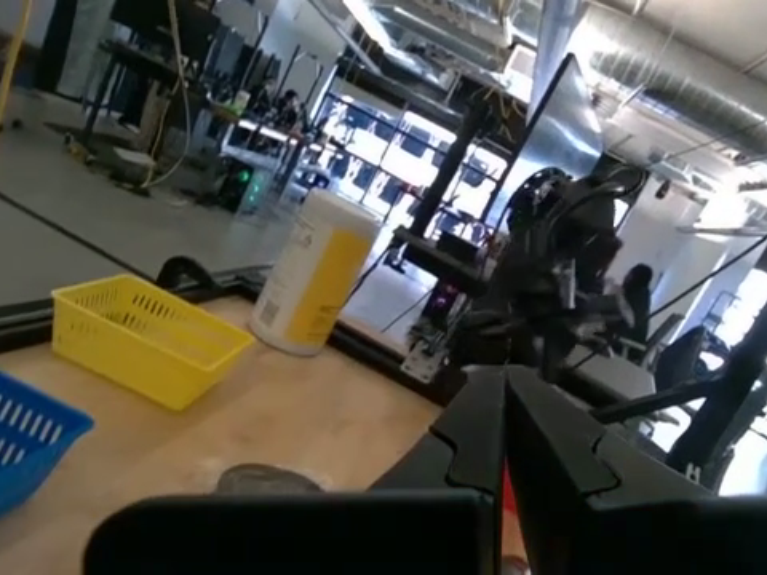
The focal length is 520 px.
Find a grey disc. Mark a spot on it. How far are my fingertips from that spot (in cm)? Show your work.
Where the fingertips would meet: pixel (499, 383), depth ≈ 11.0 cm
Grey disc: pixel (253, 478), depth ≈ 43.0 cm
Ahead = object depth - fingertip depth = 43.0 - 11.0 = 32.0 cm
Right of the fingertips ≈ -17.6 cm
Down from the fingertips ≈ 13.6 cm
Straight-line distance = √(ahead² + right² + down²) = √(32.0² + (-17.6)² + 13.6²) = 39.0 cm
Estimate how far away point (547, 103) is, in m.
1.16
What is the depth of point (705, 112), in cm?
403.6
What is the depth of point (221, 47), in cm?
434.6
